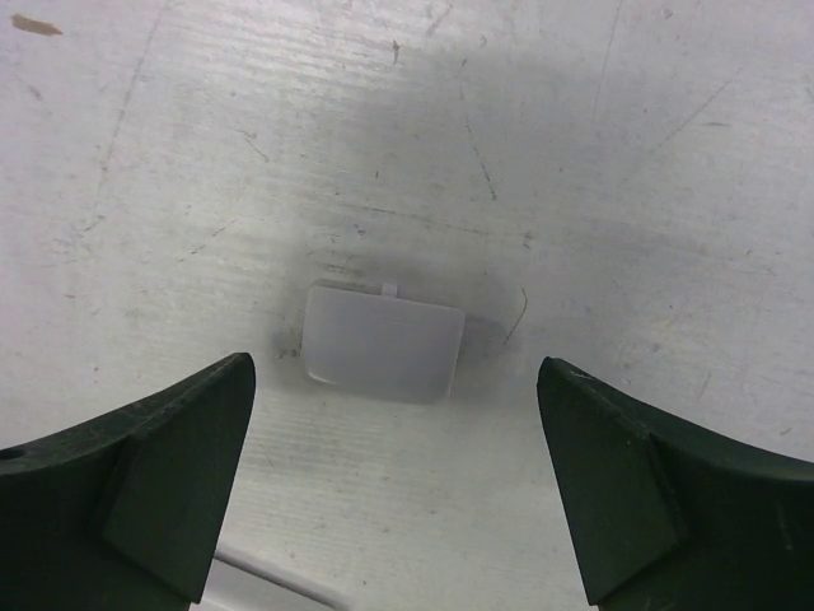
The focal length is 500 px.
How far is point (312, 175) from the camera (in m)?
0.14
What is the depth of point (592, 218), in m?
0.15
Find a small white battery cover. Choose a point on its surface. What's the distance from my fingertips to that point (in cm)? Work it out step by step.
Where the fingertips would meet: at (394, 367), depth ≈ 14.9 cm
Small white battery cover: at (384, 341), depth ≈ 16.1 cm
Ahead = object depth − fingertip depth = 16.1 − 14.9 = 1.2 cm
Right of the fingertips ≈ -0.3 cm
Down from the fingertips ≈ -0.6 cm
Straight-line distance = √(ahead² + right² + down²) = √(1.2² + (-0.3)² + (-0.6)²) = 1.4 cm
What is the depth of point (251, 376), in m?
0.15
